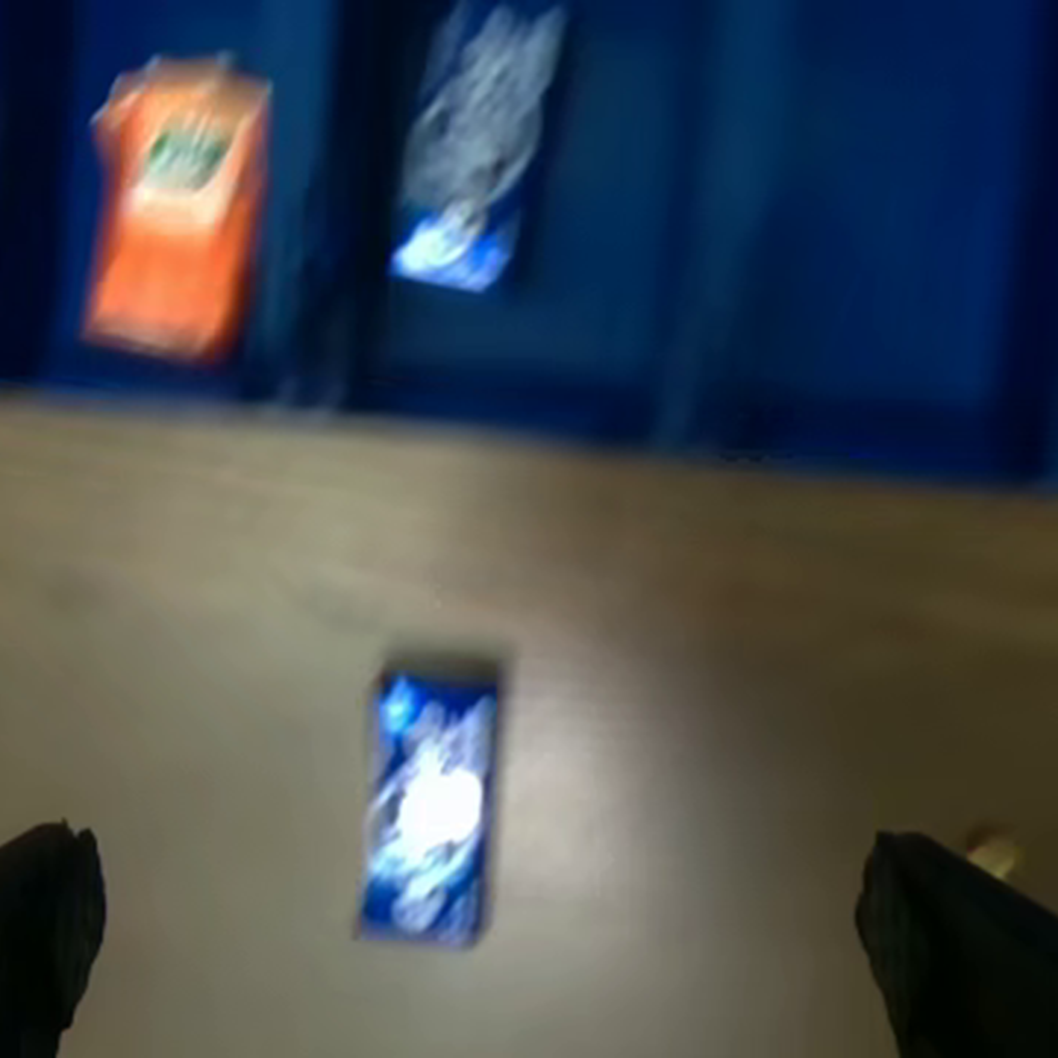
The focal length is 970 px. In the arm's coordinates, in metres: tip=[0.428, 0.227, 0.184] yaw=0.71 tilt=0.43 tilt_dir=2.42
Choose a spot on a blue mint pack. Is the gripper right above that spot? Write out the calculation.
Blue mint pack: pixel (474, 142)
Where the gripper would land: (538, 596)
Gap right in the picture ~ -0.021 m
Gap up in the picture ~ 0.126 m
Picture right, in the arm's axes = (cos(yaw), sin(yaw)) = (cos(0.71), sin(0.71)) = (0.758, 0.652)
Picture up, in the arm's axes = (-sin(yaw), cos(yaw)) = (-0.652, 0.758)
Move = gap right * picture right + gap up * picture up = -0.021 * (0.758, 0.652) + 0.126 * (-0.652, 0.758) = (-0.098, 0.082) m
New position = tip + move = (0.428, 0.227) + (-0.098, 0.082) = (0.330, 0.309) m
Distance to move = sqrt((-0.098)**2 + 0.082**2) = 0.128 m
Lined up (within 0.02 m)? 0.128 >= 0.02, so no
